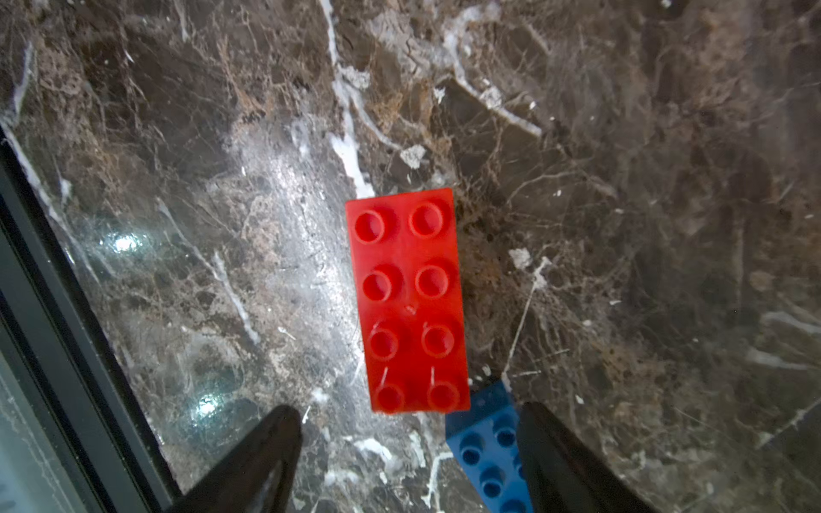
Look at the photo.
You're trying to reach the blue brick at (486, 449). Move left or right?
right
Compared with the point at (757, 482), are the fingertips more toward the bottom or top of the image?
top
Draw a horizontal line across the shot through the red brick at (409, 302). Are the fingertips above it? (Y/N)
N
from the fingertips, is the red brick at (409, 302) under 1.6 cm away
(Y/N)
N
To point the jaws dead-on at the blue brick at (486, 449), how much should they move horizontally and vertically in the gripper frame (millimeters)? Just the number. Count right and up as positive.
(32, -34)
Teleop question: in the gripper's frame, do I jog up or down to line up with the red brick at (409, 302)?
up
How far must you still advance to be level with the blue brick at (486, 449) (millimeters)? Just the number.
11
